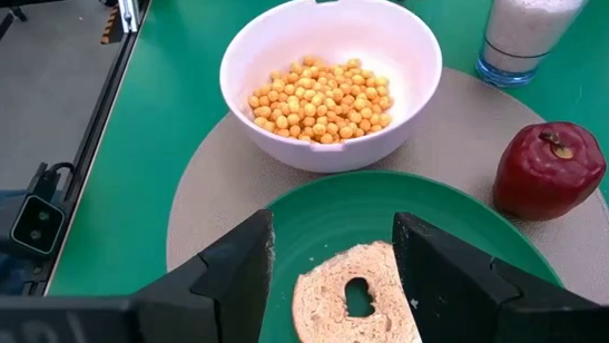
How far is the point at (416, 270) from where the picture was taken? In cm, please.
About 8.9 cm from the camera.
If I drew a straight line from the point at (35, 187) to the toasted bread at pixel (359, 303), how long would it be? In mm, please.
Looks like 305 mm.
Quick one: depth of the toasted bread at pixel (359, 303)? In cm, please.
Looks like 26.3 cm.
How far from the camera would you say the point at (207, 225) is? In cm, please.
Around 33.4 cm.
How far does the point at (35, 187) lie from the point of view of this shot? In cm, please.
I'd say 32.8 cm.
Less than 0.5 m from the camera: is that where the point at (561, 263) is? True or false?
True.
